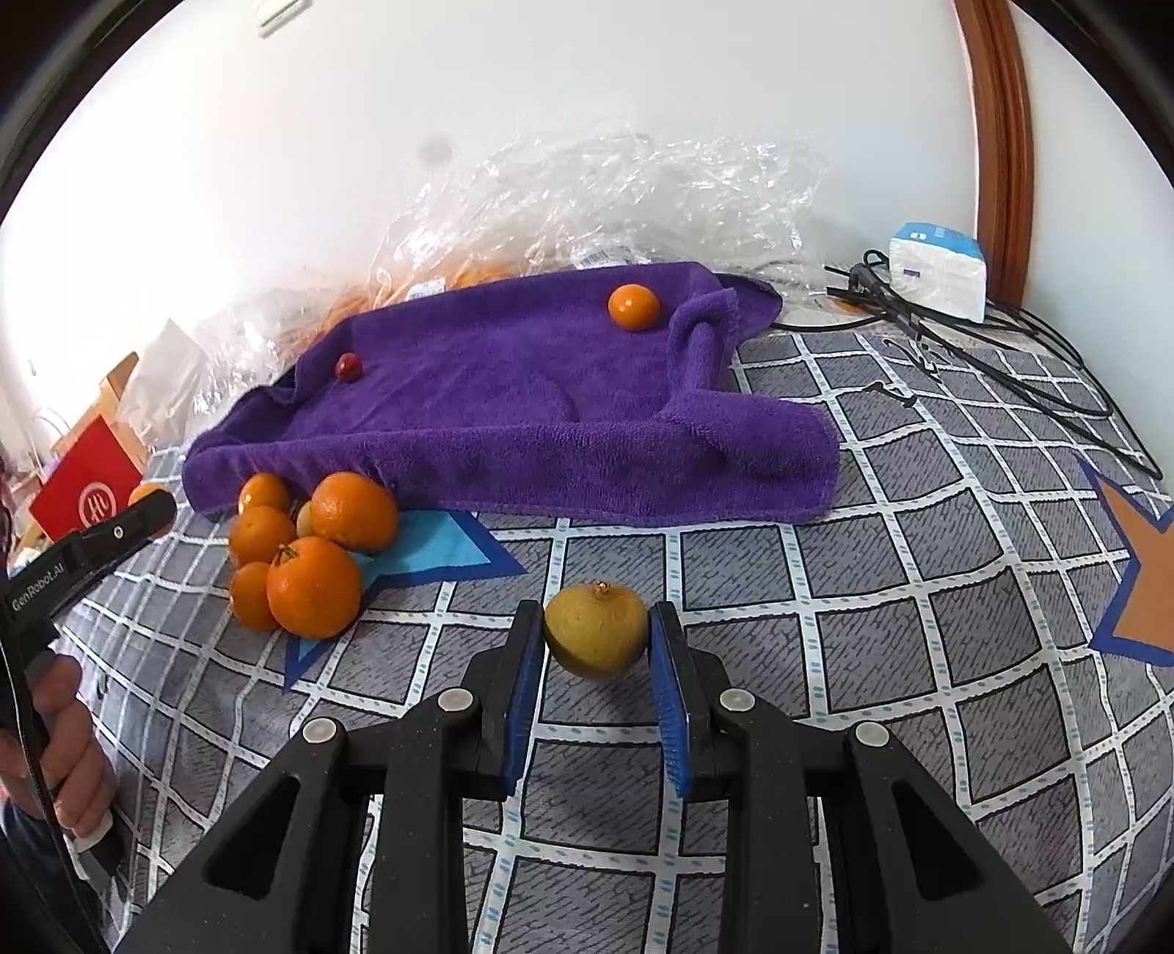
the small red fruit at <348, 369> observed depth ... 0.313 meters
the yellow-brown round fruit at <596, 624> physical width ... 0.026 meters
more distant of the yellow-brown round fruit at <596, 624> / the small orange fruit at <315, 581> ... the small orange fruit
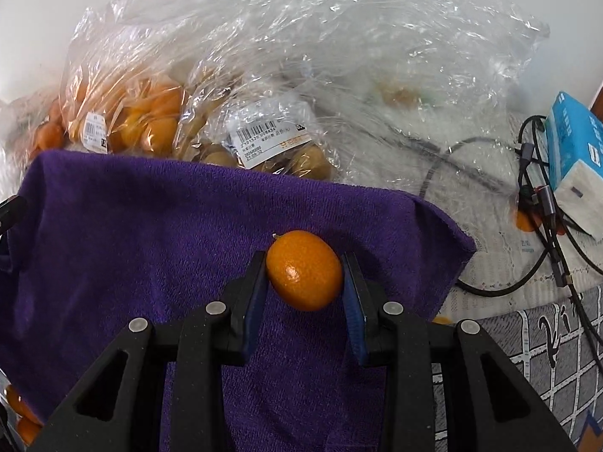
the orange at <302, 266> observed depth ... 0.099 meters
the orange at <302, 266> physical width ... 0.029 meters
